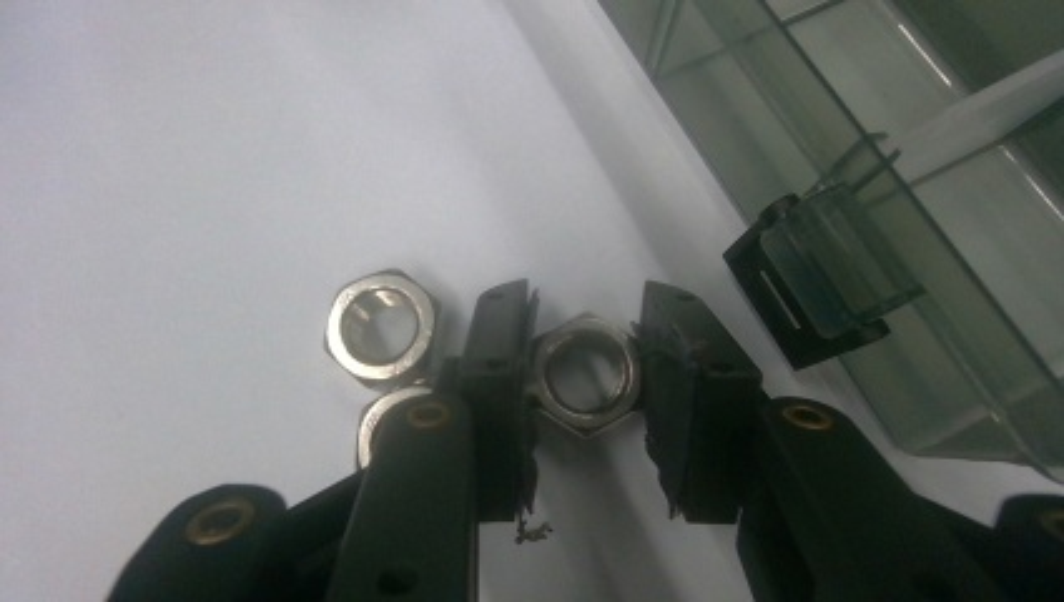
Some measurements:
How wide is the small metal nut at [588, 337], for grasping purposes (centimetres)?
1.7
